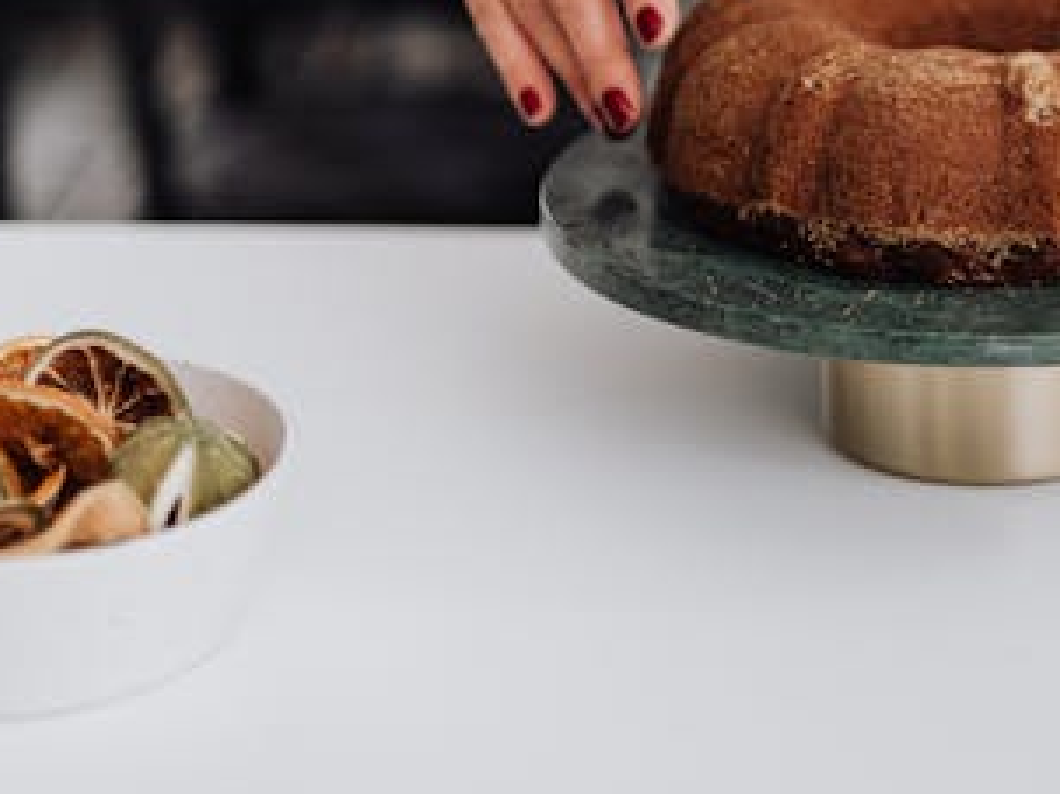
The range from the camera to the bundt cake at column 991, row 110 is 156.7 centimetres.
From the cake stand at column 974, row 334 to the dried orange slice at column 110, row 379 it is 28.2 centimetres.
